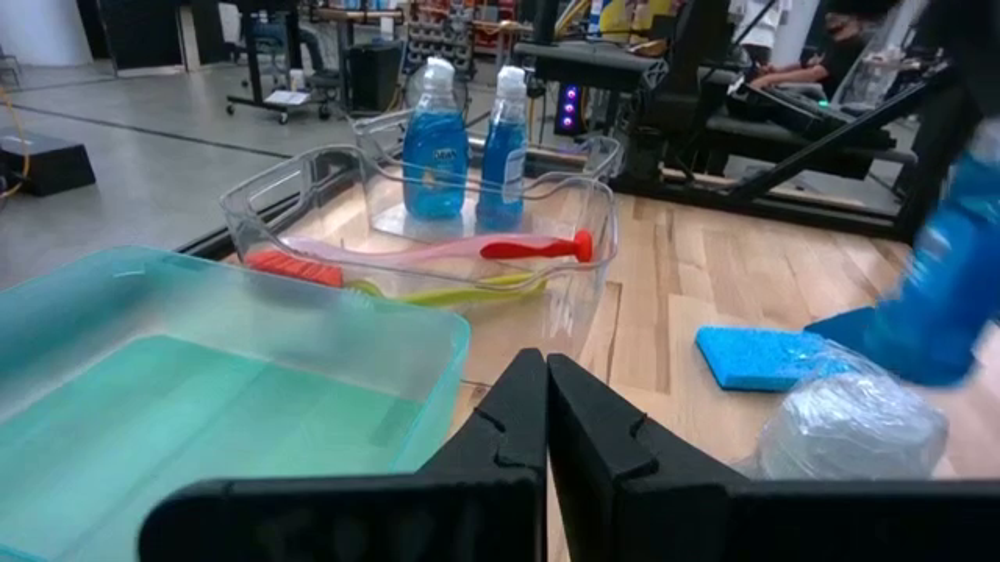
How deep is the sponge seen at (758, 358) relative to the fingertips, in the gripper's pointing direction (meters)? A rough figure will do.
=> around 0.25 meters
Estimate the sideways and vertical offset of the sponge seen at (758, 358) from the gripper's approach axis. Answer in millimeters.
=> 185 millimeters right; 129 millimeters down
